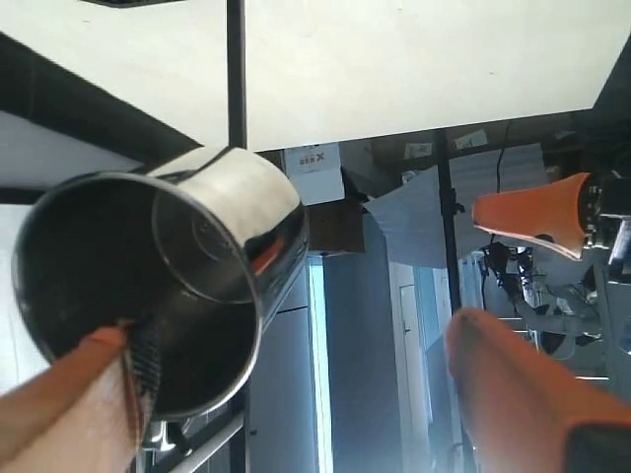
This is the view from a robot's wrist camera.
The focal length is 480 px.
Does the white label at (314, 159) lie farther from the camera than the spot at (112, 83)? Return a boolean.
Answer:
true
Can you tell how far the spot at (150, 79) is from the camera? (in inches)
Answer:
Somewhere near 24 inches.
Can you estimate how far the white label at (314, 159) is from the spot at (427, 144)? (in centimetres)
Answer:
44 centimetres or so.
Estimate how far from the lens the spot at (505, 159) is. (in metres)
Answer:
Close to 1.62 metres.
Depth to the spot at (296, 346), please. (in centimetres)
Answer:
It's about 257 centimetres away.
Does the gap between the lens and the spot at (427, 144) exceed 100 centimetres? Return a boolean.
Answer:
true
